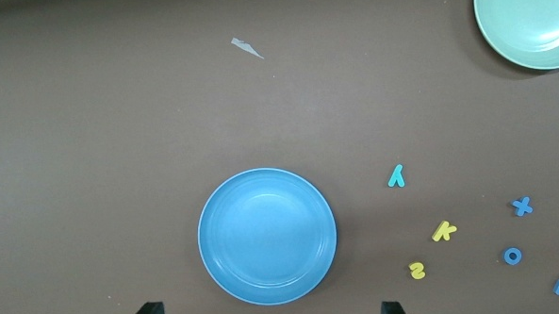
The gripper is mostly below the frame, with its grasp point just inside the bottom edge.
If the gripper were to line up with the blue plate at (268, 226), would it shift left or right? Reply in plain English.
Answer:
Left!
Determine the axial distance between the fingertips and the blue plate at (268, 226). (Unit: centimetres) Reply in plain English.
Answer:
That'd be 37.0cm.
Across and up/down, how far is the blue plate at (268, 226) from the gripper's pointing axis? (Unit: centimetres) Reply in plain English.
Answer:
You'd move 3.3cm to the left and 5.1cm down.
